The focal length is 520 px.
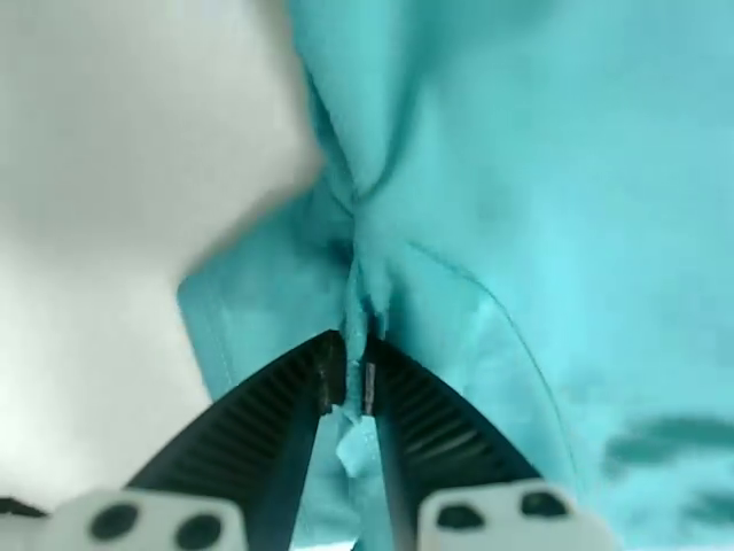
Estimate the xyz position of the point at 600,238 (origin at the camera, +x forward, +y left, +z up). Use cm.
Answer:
(12.4, -5.3, 0.9)

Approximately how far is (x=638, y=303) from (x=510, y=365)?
0.035 meters

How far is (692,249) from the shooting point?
0.123 metres

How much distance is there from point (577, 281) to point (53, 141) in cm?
12.6

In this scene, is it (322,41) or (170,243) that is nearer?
(322,41)

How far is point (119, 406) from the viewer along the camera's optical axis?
15.3cm

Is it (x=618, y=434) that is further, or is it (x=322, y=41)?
(x=618, y=434)

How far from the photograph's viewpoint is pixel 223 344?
13.8cm

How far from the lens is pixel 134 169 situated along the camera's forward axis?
0.385 ft

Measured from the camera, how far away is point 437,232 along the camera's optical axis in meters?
0.122

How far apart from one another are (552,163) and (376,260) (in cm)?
4.5

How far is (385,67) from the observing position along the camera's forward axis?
105 mm

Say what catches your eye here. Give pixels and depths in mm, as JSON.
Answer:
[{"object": "teal shirt", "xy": [539, 207], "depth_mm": 120}]

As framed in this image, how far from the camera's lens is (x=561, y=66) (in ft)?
0.348

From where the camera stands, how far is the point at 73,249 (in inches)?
5.05

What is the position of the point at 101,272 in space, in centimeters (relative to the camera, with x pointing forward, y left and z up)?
(13.1, 7.0, 0.1)

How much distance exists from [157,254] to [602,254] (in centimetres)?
10.9

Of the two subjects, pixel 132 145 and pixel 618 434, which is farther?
pixel 618 434
